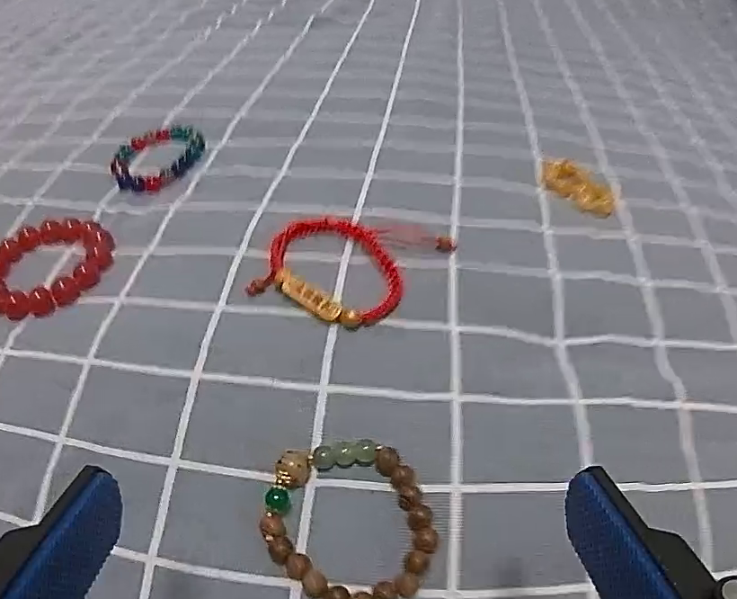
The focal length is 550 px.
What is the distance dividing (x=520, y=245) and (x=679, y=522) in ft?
0.50

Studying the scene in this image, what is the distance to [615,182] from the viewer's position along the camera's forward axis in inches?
12.68

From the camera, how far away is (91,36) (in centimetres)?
51.4

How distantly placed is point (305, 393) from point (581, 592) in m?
0.12

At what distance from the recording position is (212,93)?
39.2cm

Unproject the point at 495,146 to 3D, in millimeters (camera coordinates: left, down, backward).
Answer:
(-82, -99, -343)

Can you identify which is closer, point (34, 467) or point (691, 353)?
point (34, 467)

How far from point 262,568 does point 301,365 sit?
0.265ft

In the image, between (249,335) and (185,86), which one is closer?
(249,335)

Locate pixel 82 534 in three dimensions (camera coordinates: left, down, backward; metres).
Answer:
(0.053, 0.043, -0.086)

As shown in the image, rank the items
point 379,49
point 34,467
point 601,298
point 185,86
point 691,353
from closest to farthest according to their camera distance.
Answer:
point 34,467 → point 691,353 → point 601,298 → point 185,86 → point 379,49

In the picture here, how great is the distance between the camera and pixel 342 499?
0.18 meters

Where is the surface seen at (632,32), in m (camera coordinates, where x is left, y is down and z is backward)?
(-0.319, -0.323, -0.559)

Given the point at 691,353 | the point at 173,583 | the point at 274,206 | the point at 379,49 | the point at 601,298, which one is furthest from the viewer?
the point at 379,49

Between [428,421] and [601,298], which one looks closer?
[428,421]

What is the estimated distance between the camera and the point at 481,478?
0.606ft

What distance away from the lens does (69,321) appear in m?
0.23

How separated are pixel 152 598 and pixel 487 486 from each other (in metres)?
0.12

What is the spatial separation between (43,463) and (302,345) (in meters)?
0.12

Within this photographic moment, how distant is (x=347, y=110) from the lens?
0.37 meters

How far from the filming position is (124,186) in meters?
0.30

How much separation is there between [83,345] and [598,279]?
0.794 feet

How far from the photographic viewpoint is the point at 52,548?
0.244ft
